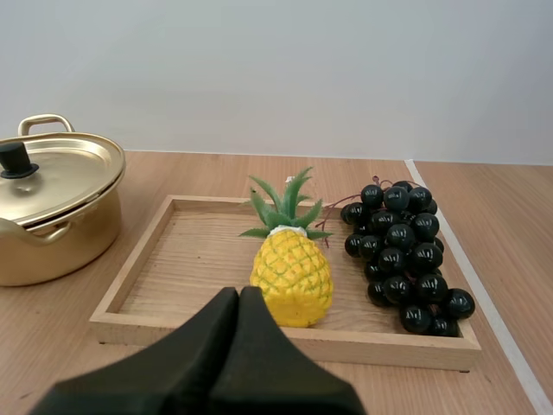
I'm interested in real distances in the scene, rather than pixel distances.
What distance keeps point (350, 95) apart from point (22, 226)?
1.215ft

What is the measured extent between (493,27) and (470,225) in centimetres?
22.6

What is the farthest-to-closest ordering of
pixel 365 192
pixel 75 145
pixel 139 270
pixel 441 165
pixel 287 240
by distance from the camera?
pixel 441 165 → pixel 75 145 → pixel 365 192 → pixel 139 270 → pixel 287 240

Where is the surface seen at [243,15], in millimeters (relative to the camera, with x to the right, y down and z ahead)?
(-41, -225, 381)

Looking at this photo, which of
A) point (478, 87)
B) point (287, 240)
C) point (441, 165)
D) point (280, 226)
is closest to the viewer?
point (287, 240)

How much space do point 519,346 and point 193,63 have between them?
0.435 meters

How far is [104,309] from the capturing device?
0.235 meters

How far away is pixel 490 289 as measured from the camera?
11.21 inches

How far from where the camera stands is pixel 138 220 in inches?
14.12

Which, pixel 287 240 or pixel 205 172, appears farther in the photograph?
pixel 205 172

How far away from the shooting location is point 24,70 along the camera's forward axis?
1.423ft

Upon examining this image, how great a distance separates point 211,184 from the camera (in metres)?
0.420

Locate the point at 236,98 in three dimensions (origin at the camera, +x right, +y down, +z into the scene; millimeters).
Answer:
(-56, -148, 439)

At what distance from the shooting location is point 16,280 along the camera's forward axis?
0.271 metres

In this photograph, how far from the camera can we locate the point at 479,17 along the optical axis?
369 mm

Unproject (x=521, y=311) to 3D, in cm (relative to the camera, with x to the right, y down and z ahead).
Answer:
(19.5, 8.1, 26.6)

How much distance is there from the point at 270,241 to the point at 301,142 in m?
0.261

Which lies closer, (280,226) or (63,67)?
(280,226)

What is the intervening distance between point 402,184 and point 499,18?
0.775 ft

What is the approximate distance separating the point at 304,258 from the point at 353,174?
251mm

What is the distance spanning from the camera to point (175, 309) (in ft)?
0.835

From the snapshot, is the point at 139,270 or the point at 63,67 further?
the point at 63,67

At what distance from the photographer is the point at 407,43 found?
38.8 centimetres
